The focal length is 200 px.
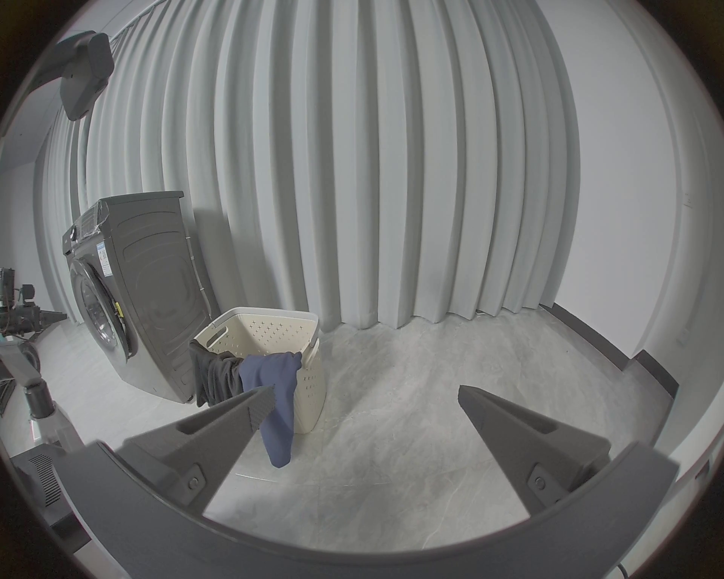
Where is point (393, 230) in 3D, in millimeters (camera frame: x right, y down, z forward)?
(145, -277, 892)

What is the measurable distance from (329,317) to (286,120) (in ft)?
3.287

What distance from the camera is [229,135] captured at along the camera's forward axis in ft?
2.095

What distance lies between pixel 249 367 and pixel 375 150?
936mm

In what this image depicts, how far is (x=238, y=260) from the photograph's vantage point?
872 mm

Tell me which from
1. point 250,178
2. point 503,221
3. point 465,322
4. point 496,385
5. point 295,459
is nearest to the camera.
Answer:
point 295,459

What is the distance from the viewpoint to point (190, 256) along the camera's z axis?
2.280 ft

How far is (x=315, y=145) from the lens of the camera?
70.6 cm

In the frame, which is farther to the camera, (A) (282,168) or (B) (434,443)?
(A) (282,168)

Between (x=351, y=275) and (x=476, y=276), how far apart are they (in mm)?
685

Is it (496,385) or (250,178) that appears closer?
(496,385)

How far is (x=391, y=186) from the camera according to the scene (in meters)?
0.820

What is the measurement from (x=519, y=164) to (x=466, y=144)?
31.7 cm

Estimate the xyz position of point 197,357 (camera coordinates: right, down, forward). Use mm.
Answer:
(-453, 188, 425)

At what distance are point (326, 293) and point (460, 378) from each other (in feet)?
2.441

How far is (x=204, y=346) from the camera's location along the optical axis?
50.6 cm

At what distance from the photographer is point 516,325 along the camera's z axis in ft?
3.466

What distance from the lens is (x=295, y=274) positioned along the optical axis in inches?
38.13

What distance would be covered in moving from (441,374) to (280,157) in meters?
1.181

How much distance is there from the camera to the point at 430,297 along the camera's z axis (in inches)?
42.12

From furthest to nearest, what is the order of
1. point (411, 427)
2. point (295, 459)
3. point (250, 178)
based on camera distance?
point (250, 178) > point (411, 427) > point (295, 459)

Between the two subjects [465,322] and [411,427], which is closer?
[411,427]

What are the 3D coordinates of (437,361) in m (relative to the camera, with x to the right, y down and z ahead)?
(0.348, 0.335, 0.856)
